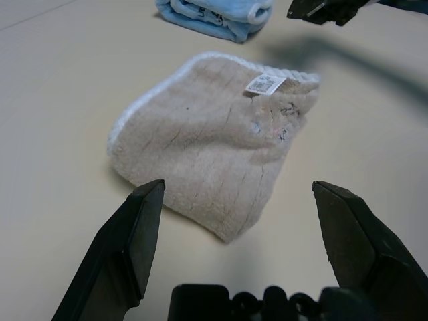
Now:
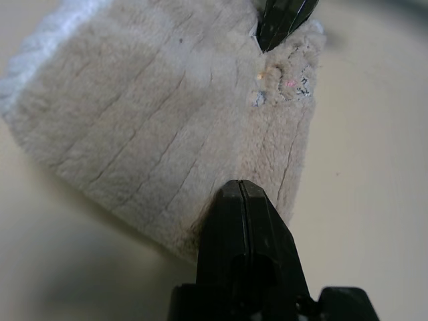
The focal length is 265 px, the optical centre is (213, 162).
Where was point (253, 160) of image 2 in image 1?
[243, 177]
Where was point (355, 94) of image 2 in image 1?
[328, 148]
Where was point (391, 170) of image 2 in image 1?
hidden
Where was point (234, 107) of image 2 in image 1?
[236, 146]
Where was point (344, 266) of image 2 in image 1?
[296, 252]
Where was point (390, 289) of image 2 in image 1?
[326, 270]
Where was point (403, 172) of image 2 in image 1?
hidden
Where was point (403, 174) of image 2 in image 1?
hidden
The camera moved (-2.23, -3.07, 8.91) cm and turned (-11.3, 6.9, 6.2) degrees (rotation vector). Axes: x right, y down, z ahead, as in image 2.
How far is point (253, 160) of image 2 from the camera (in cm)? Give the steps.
Match in image 1: (243, 177)
Lens distortion: small
With the camera's turn undone = (243, 177) rotated by (11.3, -6.9, -6.2) degrees = (210, 123)
Shift in x = 210 - 253 = -43 px
Pixels from centre = 210 - 213 = -3 px
Depth = (focal length * move right - pixels from centre * move ahead) / shift = (265 * (-2.23) - (-3) * 8.91) / (-43) = (-590.95 - (-26.73)) / (-43) = -564.22 / (-43) = 13.1 cm
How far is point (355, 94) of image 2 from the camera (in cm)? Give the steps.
Match in image 1: (328, 148)
Lens distortion: small
With the camera's turn undone = (328, 148) rotated by (11.3, -6.9, -6.2) degrees = (290, 85)
Shift in x = 290 - 355 = -65 px
Pixels from centre = 290 - 213 = 77 px
Depth = (focal length * move right - pixels from centre * move ahead) / shift = (265 * (-2.23) - 77 * 8.91) / (-65) = (-590.95 - 686.07) / (-65) = -1277.02 / (-65) = 19.6 cm
